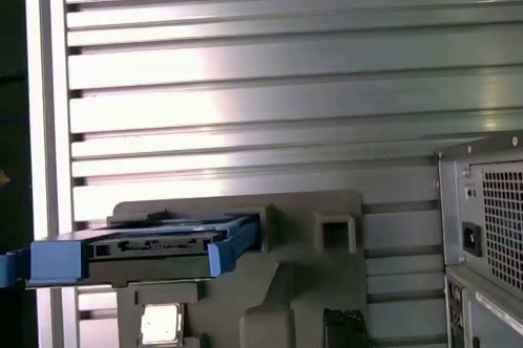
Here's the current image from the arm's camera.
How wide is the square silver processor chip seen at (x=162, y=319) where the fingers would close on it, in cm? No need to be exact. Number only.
3
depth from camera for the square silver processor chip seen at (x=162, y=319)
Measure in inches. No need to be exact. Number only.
14
